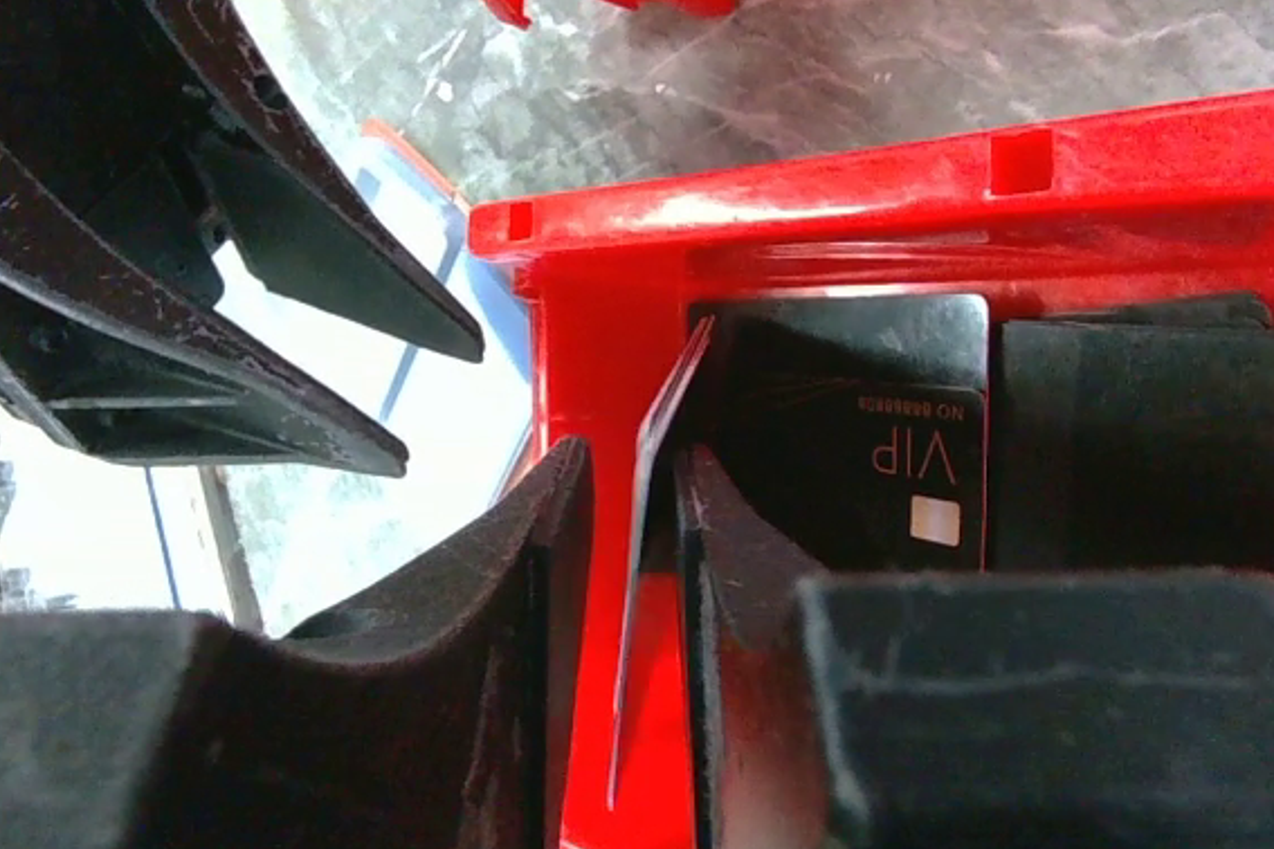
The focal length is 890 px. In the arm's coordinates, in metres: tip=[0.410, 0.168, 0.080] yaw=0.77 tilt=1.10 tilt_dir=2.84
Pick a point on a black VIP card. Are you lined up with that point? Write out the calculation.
Black VIP card: pixel (845, 430)
Spot straight below the gripper: (834, 432)
Gap right in the image ~ 0.004 m
Gap up in the image ~ 0.001 m
Image right, in the arm's axes = (cos(yaw), sin(yaw)) = (cos(0.77), sin(0.77)) = (0.718, 0.696)
Image up, in the arm's axes = (-sin(yaw), cos(yaw)) = (-0.696, 0.718)
Move = gap right * image right + gap up * image up = 0.004 * (0.718, 0.696) + 0.001 * (-0.696, 0.718) = (0.002, 0.004) m
New position = tip + move = (0.410, 0.168) + (0.002, 0.004) = (0.412, 0.172) m
Distance to move = sqrt(0.002**2 + 0.004**2) = 0.004 m
Lined up (within 0.02 m)? 0.004 < 0.02, so yes
